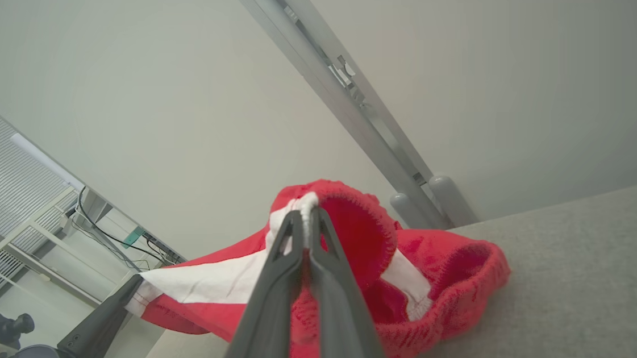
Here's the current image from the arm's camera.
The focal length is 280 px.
i need the depth for pixel (266, 184)
Answer:
approximately 648 mm
At what distance from the camera does pixel (122, 69) appear?
Answer:
approximately 547 mm
Need to know if pixel (492, 92) is further from the camera than pixel (223, 17).
Answer:
no
Which one is closer to the lens, pixel (483, 116) or pixel (13, 292), in this image?
Answer:
pixel (483, 116)
